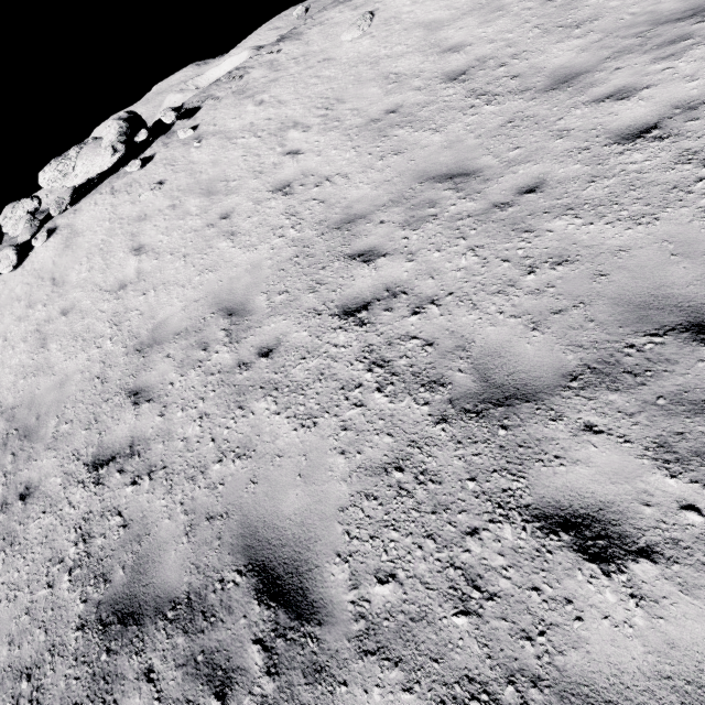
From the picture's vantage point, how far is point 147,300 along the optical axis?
7.04 m

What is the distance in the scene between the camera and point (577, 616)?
2.11 metres

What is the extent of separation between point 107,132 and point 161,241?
5.81 metres

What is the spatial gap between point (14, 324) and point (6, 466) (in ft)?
13.8

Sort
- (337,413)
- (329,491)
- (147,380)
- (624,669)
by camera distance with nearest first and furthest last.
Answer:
(624,669), (329,491), (337,413), (147,380)

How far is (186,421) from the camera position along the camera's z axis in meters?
4.77

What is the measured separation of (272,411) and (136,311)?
180 inches

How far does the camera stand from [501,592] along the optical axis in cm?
233

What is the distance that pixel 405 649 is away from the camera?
2361 millimetres

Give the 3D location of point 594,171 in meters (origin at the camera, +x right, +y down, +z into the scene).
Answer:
(2.98, -2.23, 4.34)

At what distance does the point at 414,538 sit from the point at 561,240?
346 centimetres

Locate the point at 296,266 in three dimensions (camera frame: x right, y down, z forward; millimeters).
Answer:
(-922, -1434, 5844)

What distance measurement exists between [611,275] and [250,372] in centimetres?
426

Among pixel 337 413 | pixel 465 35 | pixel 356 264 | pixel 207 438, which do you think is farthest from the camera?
pixel 465 35

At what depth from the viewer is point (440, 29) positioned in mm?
8164

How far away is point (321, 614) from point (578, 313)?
3418mm

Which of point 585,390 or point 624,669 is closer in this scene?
point 624,669

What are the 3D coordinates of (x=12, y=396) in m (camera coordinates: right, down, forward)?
(-6.68, 0.86, 6.93)

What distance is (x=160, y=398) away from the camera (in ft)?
17.3

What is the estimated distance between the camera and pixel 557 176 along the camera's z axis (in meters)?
4.55

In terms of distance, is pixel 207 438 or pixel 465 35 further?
pixel 465 35

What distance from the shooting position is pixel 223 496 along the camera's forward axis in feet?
12.6
